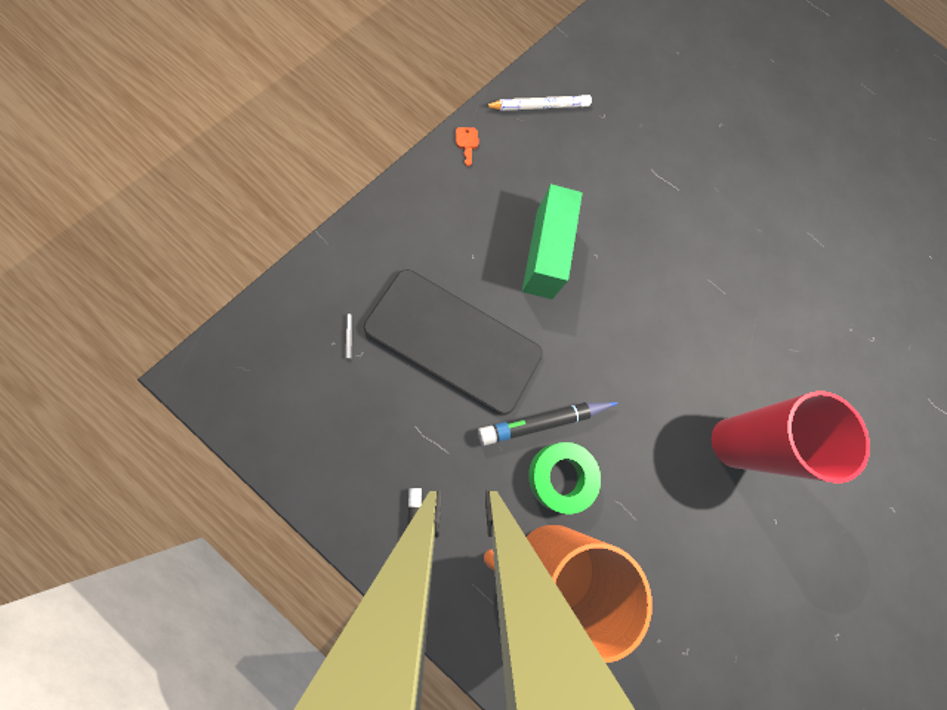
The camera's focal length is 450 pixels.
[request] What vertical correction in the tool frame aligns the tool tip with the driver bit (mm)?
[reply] up: 11 millimetres
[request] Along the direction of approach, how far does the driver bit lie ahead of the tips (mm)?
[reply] 249 millimetres
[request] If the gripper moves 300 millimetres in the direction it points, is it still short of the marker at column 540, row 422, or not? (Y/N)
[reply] N
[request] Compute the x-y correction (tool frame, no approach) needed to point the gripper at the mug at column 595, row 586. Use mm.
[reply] right: 109 millimetres and down: 184 millimetres
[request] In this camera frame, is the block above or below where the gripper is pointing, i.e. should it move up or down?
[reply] up
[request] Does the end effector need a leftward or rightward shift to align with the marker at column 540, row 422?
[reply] right
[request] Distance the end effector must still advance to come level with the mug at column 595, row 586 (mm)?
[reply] 161 millimetres
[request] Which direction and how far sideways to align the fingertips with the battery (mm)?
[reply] left: 42 millimetres
